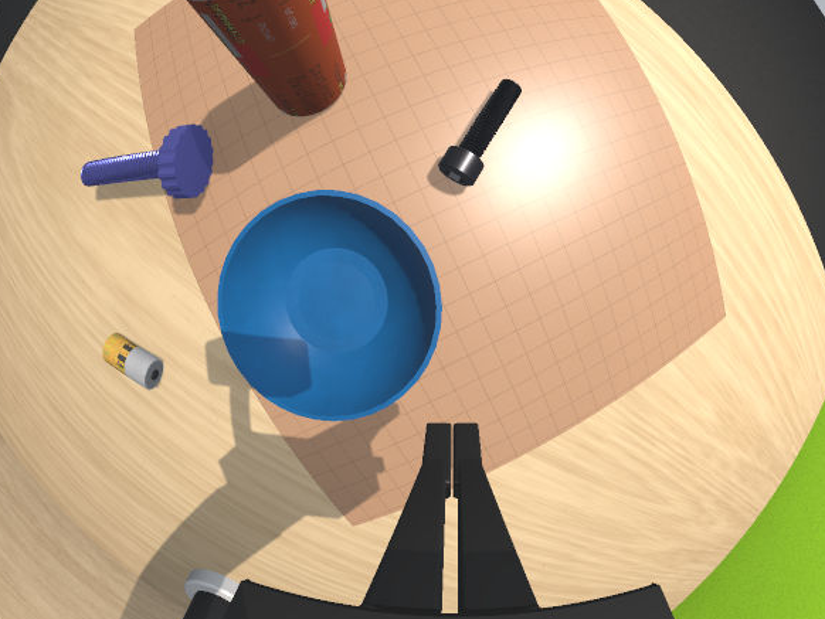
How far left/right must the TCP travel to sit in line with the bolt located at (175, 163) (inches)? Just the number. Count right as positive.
-6.2
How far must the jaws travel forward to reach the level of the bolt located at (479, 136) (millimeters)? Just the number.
89
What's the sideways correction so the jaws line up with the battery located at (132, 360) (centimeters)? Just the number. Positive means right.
-23.1
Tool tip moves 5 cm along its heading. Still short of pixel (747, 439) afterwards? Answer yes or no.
Yes
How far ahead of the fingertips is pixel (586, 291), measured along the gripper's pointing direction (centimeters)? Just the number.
10.6
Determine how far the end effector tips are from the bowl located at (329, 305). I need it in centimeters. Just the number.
11.4
